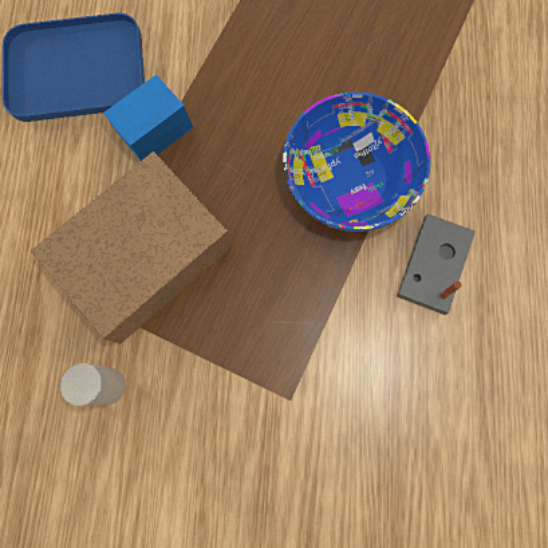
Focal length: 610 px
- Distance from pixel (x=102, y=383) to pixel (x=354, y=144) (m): 0.318 m
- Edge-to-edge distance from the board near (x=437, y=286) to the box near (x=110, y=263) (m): 0.161 m
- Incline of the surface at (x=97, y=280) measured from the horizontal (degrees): 0 deg
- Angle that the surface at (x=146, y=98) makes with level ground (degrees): 0 deg
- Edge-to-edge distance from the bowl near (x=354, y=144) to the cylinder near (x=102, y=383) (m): 0.216 m
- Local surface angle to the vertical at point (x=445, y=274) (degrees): 90 deg
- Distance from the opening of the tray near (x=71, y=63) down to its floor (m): 0.011 m
